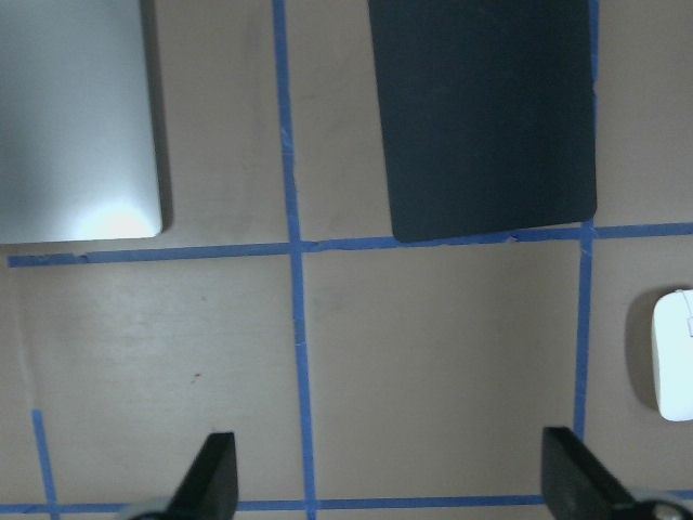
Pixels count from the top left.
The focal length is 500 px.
Operator: How far is the spot at pixel <283, 37> from where the picture was taken?
1) 0.20 metres
2) 0.39 metres
3) 0.10 metres
Robot: 2
Operator: Find the real distance, not the image one, between the spot at pixel <283, 37> and the spot at pixel <133, 244>.
1) 0.21 metres
2) 0.12 metres
Robot: 1
Operator: How distant is the spot at pixel <357, 442> from the spot at pixel <349, 183>?
1) 0.15 metres
2) 0.23 metres
3) 0.10 metres
Robot: 2
Operator: From the camera, how far is the spot at pixel <597, 438>?
1) 0.22 metres
2) 0.44 metres
3) 0.11 metres
4) 0.05 metres
Robot: 2
Operator: Taking depth into account, what's the distance between the spot at pixel <66, 328> and the spot at pixel <597, 438>?
1) 0.25 metres
2) 0.48 metres
Robot: 2
Operator: How far off is the spot at pixel <155, 485> from whoever took this picture?
1) 0.47 metres
2) 0.95 metres
3) 1.95 metres
Robot: 1
Operator: So how far away from us is the spot at pixel <133, 244> in this picture?
1) 0.43 metres
2) 0.87 metres
3) 0.21 metres
4) 1.78 metres
Robot: 1
